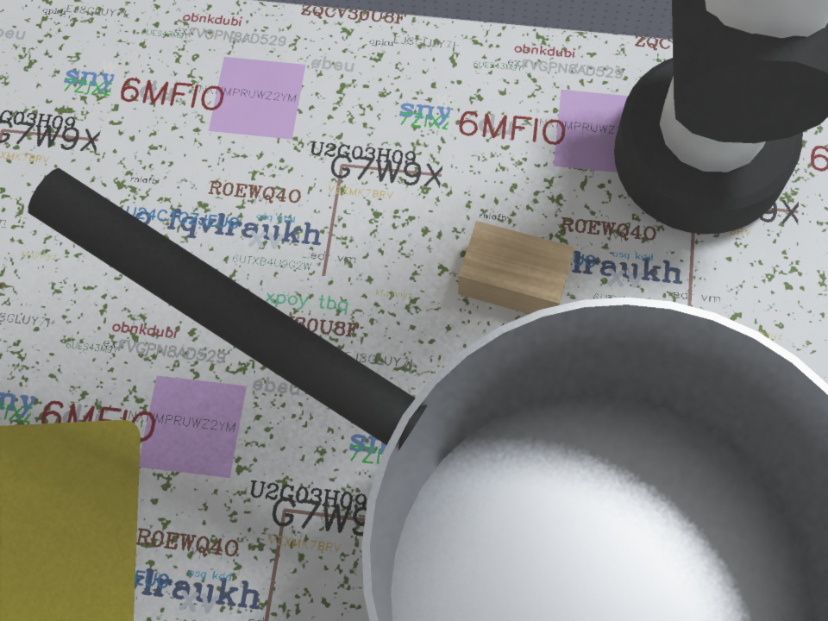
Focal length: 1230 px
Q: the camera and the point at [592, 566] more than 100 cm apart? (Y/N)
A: N
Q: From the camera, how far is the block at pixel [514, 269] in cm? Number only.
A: 58.7
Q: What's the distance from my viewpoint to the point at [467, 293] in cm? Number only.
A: 60.4
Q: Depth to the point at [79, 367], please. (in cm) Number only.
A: 60.0
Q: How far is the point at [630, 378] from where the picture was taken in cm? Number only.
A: 55.8
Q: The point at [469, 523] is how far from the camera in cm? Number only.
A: 56.4
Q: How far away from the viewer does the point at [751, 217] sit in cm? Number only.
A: 60.6
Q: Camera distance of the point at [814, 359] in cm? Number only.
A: 59.2
